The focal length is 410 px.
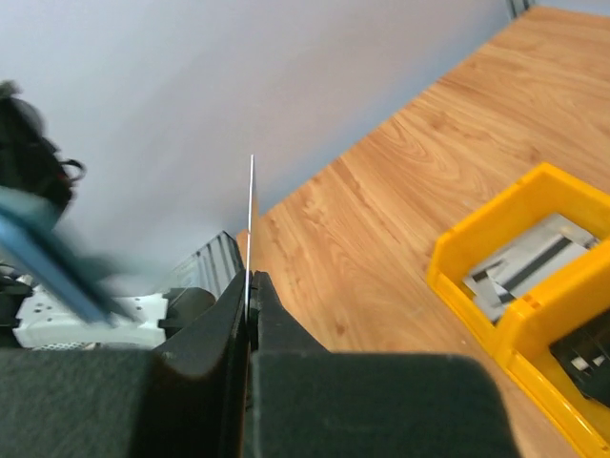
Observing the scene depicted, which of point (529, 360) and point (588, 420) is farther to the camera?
point (529, 360)

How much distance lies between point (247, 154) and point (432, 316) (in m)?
0.466

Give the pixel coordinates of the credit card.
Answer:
(252, 210)

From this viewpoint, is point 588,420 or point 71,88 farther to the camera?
point 71,88

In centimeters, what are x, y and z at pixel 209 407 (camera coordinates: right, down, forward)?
(-1.2, 2.2, 4.9)

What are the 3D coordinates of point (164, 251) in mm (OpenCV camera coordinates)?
(-304, 48, 864)

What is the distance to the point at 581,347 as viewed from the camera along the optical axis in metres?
0.398

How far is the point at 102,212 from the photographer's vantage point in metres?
0.771

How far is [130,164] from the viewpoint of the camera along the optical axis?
0.736 meters

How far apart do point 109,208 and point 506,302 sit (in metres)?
0.685

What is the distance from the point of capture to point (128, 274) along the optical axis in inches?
34.14

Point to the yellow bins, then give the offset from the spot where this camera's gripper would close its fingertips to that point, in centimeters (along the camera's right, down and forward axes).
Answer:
(538, 248), offset (27.5, 0.3, 32.6)

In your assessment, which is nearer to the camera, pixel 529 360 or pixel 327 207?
pixel 529 360

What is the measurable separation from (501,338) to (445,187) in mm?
275

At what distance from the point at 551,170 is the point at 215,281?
22.73 inches

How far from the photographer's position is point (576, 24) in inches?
26.69

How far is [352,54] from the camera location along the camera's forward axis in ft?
2.474

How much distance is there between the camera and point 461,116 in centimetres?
69.7

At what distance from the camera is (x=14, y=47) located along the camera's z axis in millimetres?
579
